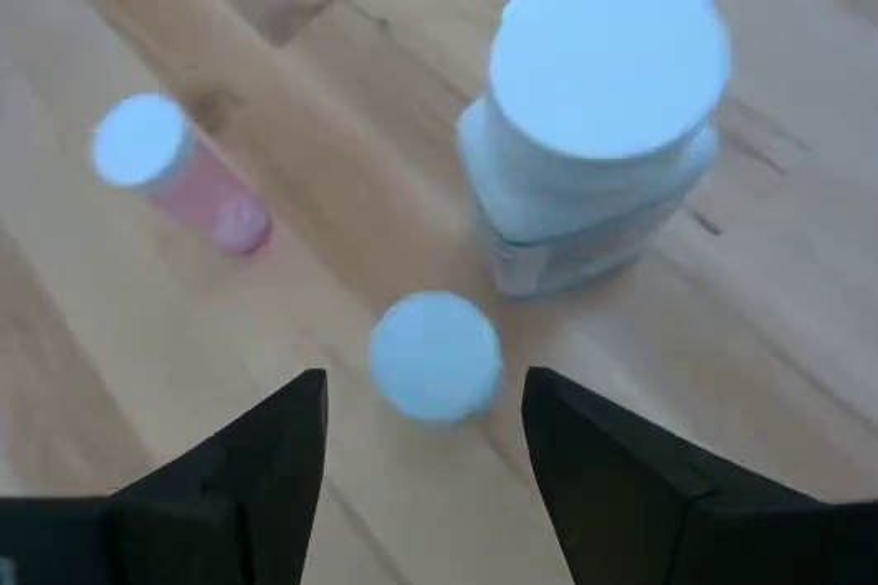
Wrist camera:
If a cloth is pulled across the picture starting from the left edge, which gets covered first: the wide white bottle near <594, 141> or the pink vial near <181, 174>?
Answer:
The pink vial
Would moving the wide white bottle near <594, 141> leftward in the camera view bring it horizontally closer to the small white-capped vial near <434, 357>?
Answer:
Yes
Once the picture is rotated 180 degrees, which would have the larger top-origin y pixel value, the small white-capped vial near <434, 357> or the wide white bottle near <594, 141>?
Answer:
The wide white bottle
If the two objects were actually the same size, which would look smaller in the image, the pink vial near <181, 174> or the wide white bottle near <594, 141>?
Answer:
The pink vial
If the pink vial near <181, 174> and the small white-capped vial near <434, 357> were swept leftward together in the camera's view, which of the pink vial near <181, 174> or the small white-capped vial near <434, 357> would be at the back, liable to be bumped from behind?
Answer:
The small white-capped vial
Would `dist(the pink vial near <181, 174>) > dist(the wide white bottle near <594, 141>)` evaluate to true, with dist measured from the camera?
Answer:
Yes
